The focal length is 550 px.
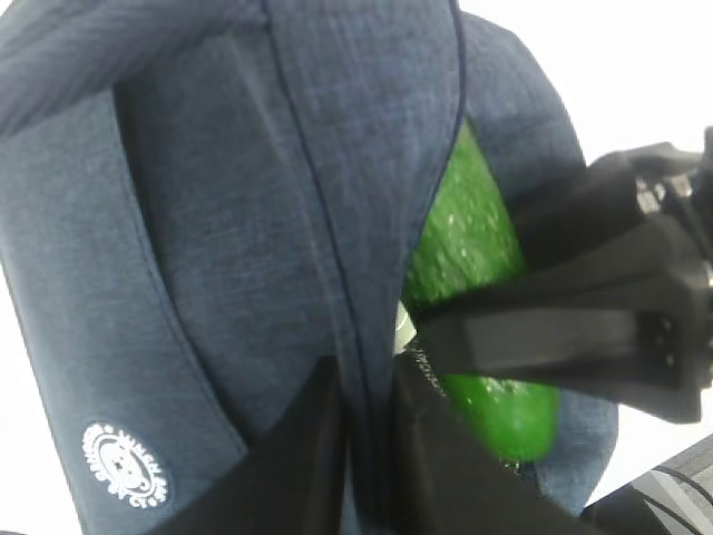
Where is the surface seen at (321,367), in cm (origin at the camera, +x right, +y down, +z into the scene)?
(-0.7, 2.3, 10.8)

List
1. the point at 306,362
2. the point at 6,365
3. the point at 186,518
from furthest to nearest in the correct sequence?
the point at 6,365
the point at 306,362
the point at 186,518

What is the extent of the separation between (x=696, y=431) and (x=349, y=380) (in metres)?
0.395

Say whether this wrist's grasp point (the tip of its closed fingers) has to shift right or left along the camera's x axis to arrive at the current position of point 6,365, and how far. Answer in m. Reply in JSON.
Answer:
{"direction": "left", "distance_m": 0.189}

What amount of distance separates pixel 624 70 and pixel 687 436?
0.845 ft

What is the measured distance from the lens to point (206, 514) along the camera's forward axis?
0.064 m

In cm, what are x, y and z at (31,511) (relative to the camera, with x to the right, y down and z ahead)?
(-18.1, 14.6, 30.7)

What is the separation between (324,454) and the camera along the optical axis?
8.3cm

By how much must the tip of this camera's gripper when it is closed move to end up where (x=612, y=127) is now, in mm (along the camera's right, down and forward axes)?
(159, -109, 230)

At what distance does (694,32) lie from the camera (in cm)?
35.3

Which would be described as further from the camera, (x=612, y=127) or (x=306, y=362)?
(x=612, y=127)

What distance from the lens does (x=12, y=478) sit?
0.993ft

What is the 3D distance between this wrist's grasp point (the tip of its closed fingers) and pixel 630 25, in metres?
0.330

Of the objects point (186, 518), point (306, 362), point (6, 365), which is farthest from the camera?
point (6, 365)

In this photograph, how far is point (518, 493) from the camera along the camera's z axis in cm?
6.9

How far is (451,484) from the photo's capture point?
7.1cm

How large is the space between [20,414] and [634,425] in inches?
15.09

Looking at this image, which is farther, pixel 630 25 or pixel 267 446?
pixel 630 25

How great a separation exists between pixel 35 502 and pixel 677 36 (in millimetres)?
474

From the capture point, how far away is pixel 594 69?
0.344m

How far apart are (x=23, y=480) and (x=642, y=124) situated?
42.5cm

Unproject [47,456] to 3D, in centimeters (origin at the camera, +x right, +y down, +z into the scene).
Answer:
(-17.1, 11.4, 30.5)

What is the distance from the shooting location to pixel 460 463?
77 millimetres

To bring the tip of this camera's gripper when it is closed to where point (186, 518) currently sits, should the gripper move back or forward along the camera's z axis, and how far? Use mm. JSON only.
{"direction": "back", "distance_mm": 57}

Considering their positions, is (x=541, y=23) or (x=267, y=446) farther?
(x=541, y=23)

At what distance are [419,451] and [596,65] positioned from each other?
1.087 ft

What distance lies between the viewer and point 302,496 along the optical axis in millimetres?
68
